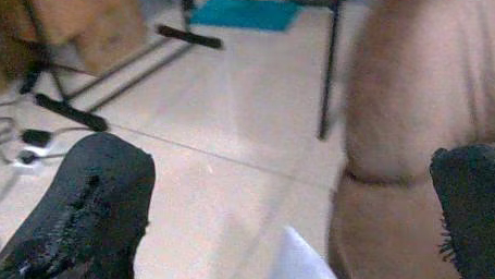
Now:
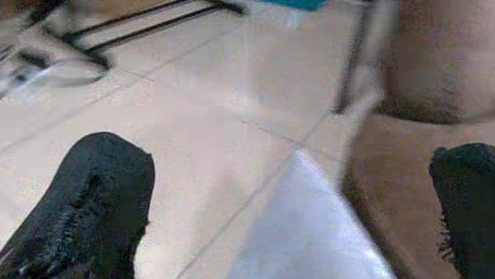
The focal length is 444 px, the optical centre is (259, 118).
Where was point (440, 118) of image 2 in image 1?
[397, 179]
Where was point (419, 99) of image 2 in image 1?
[378, 170]
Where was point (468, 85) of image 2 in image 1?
[416, 154]
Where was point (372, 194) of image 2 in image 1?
[351, 263]
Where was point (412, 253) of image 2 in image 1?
out of view
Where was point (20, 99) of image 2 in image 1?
[32, 178]
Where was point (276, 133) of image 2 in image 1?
[269, 169]
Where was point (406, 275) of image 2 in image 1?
out of view
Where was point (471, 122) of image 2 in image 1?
[425, 177]
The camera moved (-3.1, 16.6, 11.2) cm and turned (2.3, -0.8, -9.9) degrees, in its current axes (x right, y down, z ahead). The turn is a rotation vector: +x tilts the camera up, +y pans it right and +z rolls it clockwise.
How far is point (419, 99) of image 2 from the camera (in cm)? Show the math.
Same point in image 1: (378, 170)
Lens distortion: small
Corrected for the turn = (378, 170) rotated by (-2.3, 0.8, 9.9) degrees = (373, 209)
Shift in y = 209 − 99 = 110 px
Pixels from centre = 209 − 118 = 91 px
Depth = (focal length × move down − pixels from centre × move ahead) ÷ shift = (444 × 16.6 − 91 × 11.2) ÷ 110 = (7370.4 − 1019.2) ÷ 110 = 6351.2 ÷ 110 = 57.7 cm
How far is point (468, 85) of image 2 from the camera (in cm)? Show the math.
Same point in image 1: (416, 154)
Lens distortion: small
Corrected for the turn = (416, 154) rotated by (-2.3, 0.8, 9.9) degrees = (414, 199)
Shift in y = 199 − 85 = 114 px
Pixels from centre = 199 − 118 = 81 px
Depth = (focal length × move down − pixels from centre × move ahead) ÷ shift = (444 × 16.6 − 81 × 11.2) ÷ 114 = (7370.4 − 907.2) ÷ 114 = 6463.2 ÷ 114 = 56.7 cm
